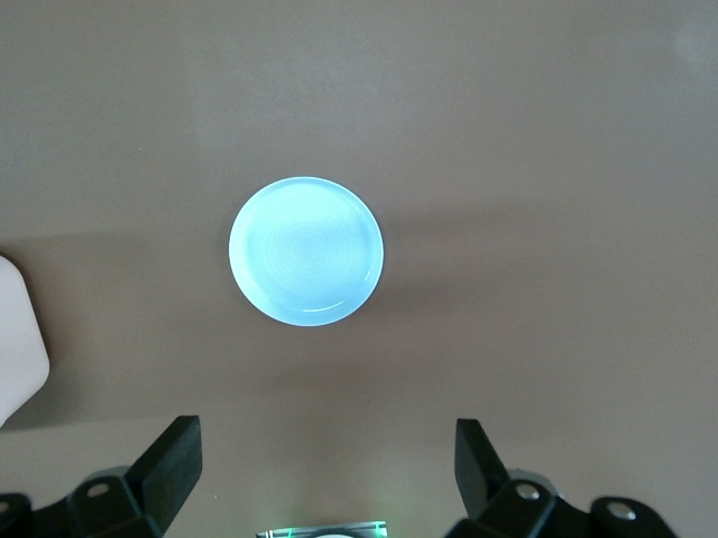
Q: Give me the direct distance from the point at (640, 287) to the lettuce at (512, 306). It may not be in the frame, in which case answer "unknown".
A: unknown
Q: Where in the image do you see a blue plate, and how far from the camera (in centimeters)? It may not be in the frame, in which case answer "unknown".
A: (305, 251), 53.4 cm
